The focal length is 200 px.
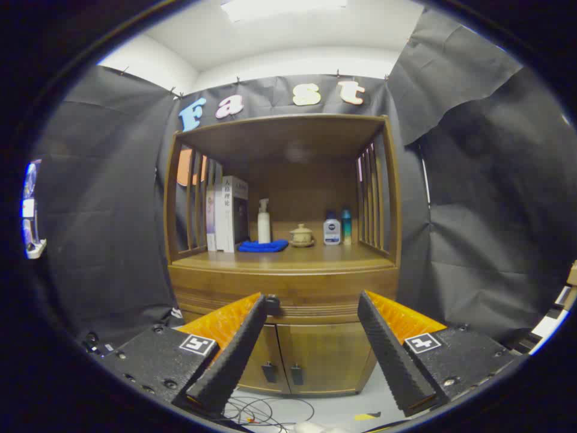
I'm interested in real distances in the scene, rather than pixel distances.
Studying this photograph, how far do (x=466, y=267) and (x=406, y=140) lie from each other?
33.94 inches

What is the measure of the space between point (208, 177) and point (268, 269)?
43.5 cm

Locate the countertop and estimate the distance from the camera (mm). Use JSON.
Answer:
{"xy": [289, 257], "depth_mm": 500}

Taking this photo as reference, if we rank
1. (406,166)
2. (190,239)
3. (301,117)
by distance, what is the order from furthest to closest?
(406,166) → (190,239) → (301,117)

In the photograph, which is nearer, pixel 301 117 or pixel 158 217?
pixel 301 117

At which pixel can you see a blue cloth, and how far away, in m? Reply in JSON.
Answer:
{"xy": [264, 247], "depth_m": 0.595}

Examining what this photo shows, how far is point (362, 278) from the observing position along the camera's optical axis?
1.167 ft

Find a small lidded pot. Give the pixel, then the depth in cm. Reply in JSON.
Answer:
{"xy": [302, 236], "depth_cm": 65.0}

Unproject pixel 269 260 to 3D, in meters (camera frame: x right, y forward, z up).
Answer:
(-0.048, 0.471, -0.123)

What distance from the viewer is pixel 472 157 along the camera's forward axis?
0.559 meters

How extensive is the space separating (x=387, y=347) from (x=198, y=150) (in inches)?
26.37

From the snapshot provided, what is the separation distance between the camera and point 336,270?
370mm

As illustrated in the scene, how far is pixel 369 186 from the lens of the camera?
0.545 m

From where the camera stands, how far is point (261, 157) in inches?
26.98

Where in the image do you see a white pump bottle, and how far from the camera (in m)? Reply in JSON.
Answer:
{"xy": [264, 221], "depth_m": 0.696}

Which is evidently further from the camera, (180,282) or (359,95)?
(359,95)

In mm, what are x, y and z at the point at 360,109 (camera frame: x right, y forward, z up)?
(430, 1023, 798)

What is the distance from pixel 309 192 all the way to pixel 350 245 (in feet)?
0.880

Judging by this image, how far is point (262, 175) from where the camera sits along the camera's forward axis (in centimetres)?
75.3

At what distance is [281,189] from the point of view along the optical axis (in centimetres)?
74.4

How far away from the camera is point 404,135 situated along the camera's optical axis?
3.042ft
